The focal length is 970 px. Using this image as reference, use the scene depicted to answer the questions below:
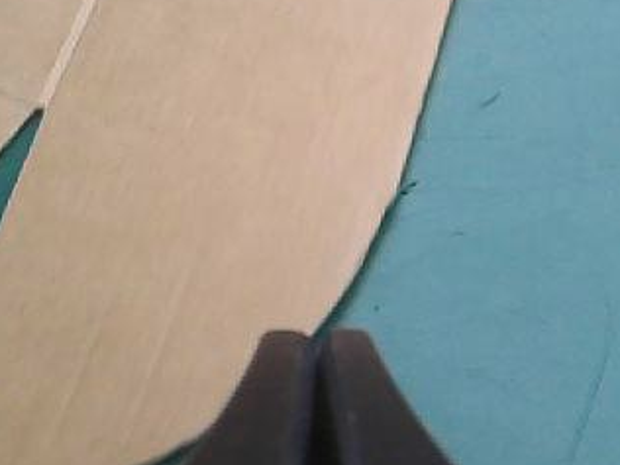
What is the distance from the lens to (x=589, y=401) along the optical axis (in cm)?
22.8

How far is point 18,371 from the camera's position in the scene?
23.2 cm

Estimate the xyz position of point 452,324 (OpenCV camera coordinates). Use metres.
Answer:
(0.034, 0.022, 0.232)

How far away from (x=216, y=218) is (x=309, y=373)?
0.142 meters

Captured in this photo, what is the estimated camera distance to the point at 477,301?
0.234m

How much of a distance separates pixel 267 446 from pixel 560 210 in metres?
0.166

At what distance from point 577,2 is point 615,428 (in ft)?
0.367

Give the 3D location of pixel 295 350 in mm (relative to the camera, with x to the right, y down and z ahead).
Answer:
(-2, 13, 112)

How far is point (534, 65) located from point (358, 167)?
0.055 m

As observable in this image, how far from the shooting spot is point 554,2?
260 millimetres

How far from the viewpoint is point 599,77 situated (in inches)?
9.95

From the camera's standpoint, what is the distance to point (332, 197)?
0.804 feet

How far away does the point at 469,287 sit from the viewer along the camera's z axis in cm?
23.5

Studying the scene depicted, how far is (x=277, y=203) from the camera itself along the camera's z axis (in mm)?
245

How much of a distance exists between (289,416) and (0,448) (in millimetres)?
150

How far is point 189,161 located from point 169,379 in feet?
0.181

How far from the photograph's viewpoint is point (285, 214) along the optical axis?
244 millimetres

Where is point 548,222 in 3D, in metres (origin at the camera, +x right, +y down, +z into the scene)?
(0.059, -0.003, 0.241)
